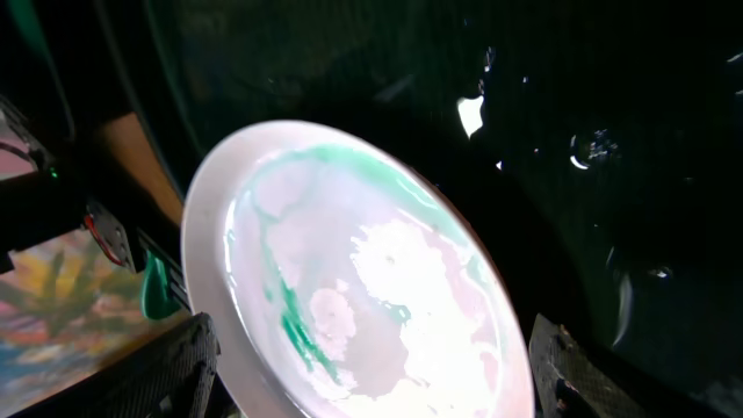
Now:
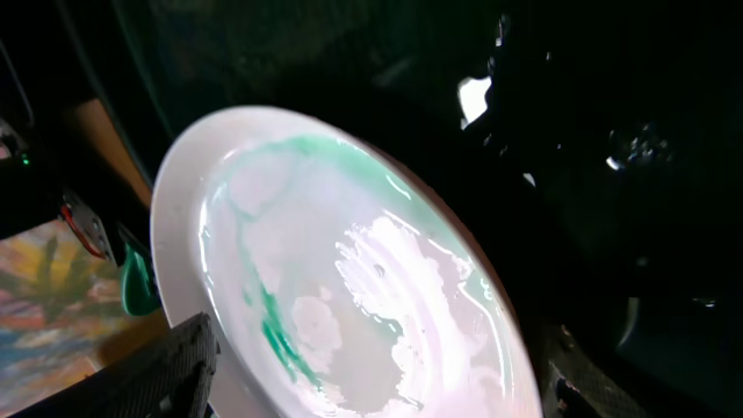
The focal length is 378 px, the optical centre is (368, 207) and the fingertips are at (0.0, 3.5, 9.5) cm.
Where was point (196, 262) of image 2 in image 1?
[221, 263]
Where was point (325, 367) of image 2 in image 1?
[340, 354]
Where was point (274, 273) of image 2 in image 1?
[295, 269]
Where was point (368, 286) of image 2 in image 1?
[380, 275]
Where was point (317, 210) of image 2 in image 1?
[334, 208]
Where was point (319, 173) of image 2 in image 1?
[337, 178]
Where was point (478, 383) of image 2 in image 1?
[478, 358]
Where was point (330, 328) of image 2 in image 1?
[345, 317]
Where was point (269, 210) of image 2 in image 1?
[291, 212]
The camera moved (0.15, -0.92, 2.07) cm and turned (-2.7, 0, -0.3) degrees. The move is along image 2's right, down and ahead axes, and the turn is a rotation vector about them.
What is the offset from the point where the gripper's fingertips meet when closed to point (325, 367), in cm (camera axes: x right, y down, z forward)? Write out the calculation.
Same point in image 1: (340, 354)
Lens distortion: small
Without the rotation = (340, 354) rotated by (2.7, 0, 0.3) degrees = (340, 334)
Parallax in y = 334 - 367 = -33 px
Pixels from centre = 334 - 207 = 127 px
Depth = (focal length * move down - pixels from centre * move ahead) / parallax = (378 * (-0.92) - 127 * 2.07) / (-33) = (-347.76 - 262.89) / (-33) = -610.65 / (-33) = 18.5 cm
Right of the camera = (x - centre x) * depth / focal length = (325 - 368) * 18.5 / 378 = -2.1 cm
Down from the camera = (y - centre y) * depth / focal length = (367 - 207) * 18.5 / 378 = 7.8 cm
Offset = (right, down, depth) - fingertips = (-2.1, 7.8, 18.5) - (0.0, 3.5, 9.5) = (-2.1, 4.3, 9.0) cm
Between the fingers? no
